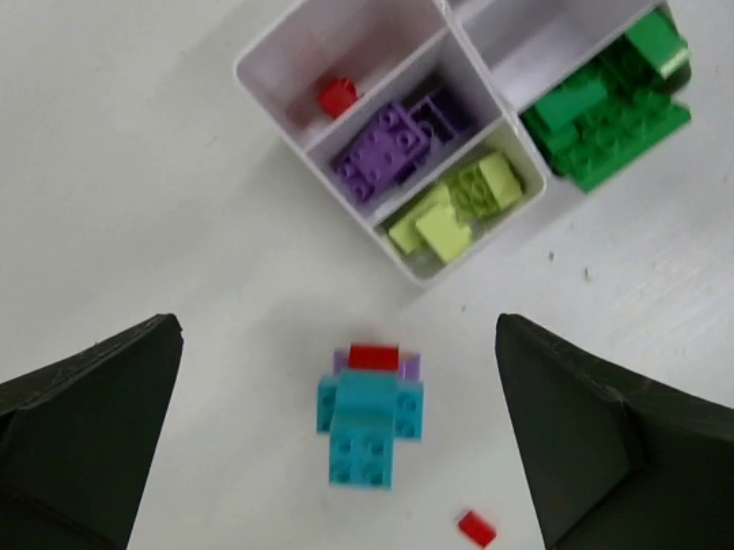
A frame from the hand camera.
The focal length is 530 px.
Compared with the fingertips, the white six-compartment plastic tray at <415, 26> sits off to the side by 4.1 cm to the right.
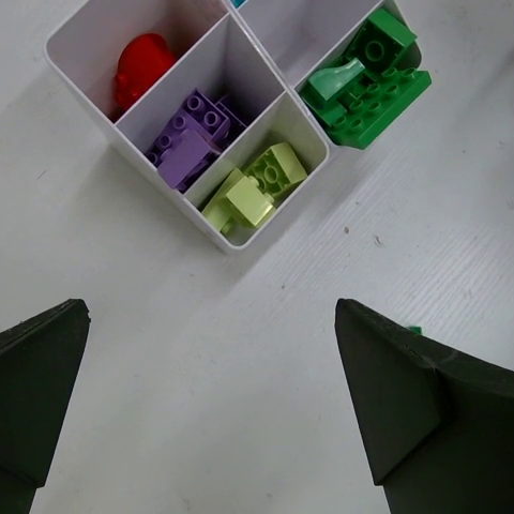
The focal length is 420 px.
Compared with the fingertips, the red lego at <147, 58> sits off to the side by 4.2 cm to the left.
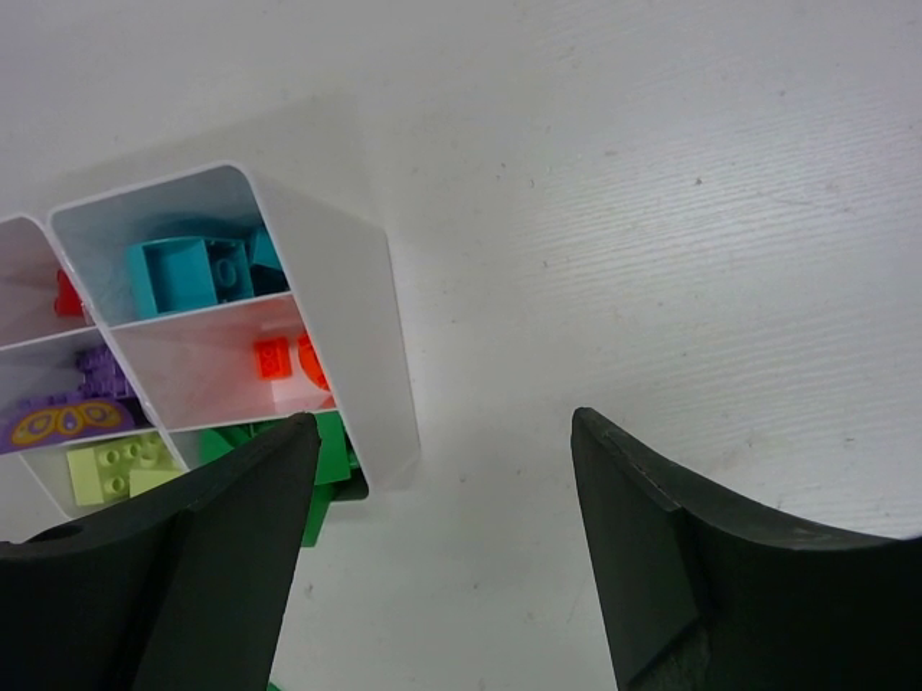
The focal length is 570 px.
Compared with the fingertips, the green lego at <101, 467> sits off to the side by 19.6 cm to the left.
